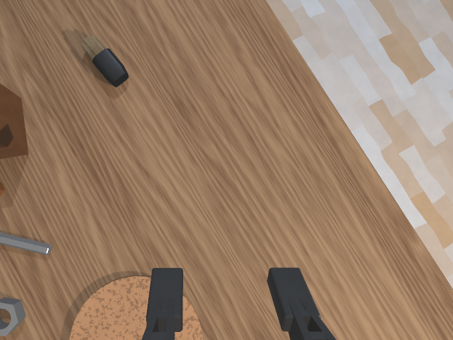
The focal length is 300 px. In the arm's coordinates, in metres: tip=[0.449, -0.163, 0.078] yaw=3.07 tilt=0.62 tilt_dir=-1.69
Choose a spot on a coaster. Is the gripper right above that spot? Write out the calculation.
Coaster: pixel (126, 318)
Spot straight below the gripper: (201, 242)
Offset right in the image ≈ -0.050 m
Offset up in the image ≈ -0.048 m
Image right, in the arm's axes = (cos(yaw), sin(yaw)) = (cos(3.07), sin(3.07)) = (-0.997, 0.072)
Image up, in the arm's axes = (-sin(yaw), cos(yaw)) = (-0.072, -0.997)
Move = offset right · image right + offset up · image up = -0.050 · (-0.997, 0.072) + (-0.048) · (-0.072, -0.997) = (0.053, 0.044) m
New position = tip + move = (0.449, -0.163) + (0.053, 0.044) = (0.502, -0.119) m
Distance to move = √(0.053² + 0.044²) = 0.069 m
Lined up (within 0.02 m)? 0.069 ≥ 0.02, so no
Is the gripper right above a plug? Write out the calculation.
Plug: pixel (105, 61)
Spot straight below the gripper: (201, 242)
Offset right in the image ≈ -0.065 m
Offset up in the image ≈ 0.125 m
Image right, in the arm's axes = (cos(yaw), sin(yaw)) = (cos(3.07), sin(3.07)) = (-0.997, 0.072)
Image up, in the arm's axes = (-sin(yaw), cos(yaw)) = (-0.072, -0.997)
Move = offset right · image right + offset up · image up = -0.065 · (-0.997, 0.072) + 0.125 · (-0.072, -0.997) = (0.056, -0.129) m
New position = tip + move = (0.449, -0.163) + (0.056, -0.129) = (0.505, -0.292) m
Distance to move = √(0.056² + (-0.129)²) = 0.141 m
Lined up (within 0.02 m)? 0.141 ≥ 0.02, so no
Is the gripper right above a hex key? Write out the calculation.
Hex key: pixel (13, 242)
Spot straight below the gripper: (201, 242)
Offset right in the image ≈ -0.124 m
Offset up in the image ≈ 0.002 m
Image right, in the arm's axes = (cos(yaw), sin(yaw)) = (cos(3.07), sin(3.07)) = (-0.997, 0.072)
Image up, in the arm's axes = (-sin(yaw), cos(yaw)) = (-0.072, -0.997)
Move = offset right · image right + offset up · image up = -0.124 · (-0.997, 0.072) + 0.002 · (-0.072, -0.997) = (0.123, -0.011) m
New position = tip + move = (0.449, -0.163) + (0.123, -0.011) = (0.572, -0.174) m
Distance to move = √(0.123² + (-0.011)²) = 0.123 m
Lined up (within 0.02 m)? 0.123 ≥ 0.02, so no
